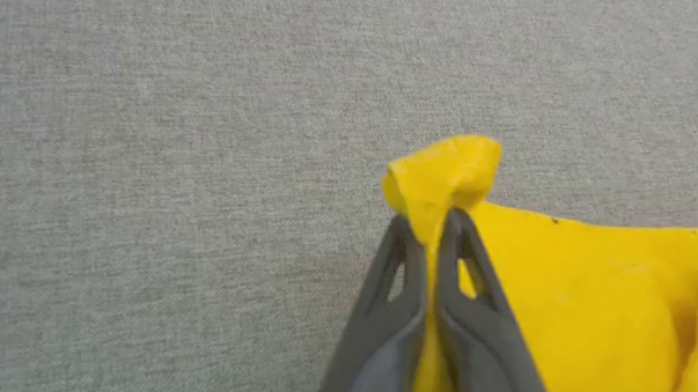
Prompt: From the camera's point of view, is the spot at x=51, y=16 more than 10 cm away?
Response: yes

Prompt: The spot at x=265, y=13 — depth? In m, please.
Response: Depth: 0.190 m.

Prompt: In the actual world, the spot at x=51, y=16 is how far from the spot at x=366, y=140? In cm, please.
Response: Straight line: 9.7 cm.

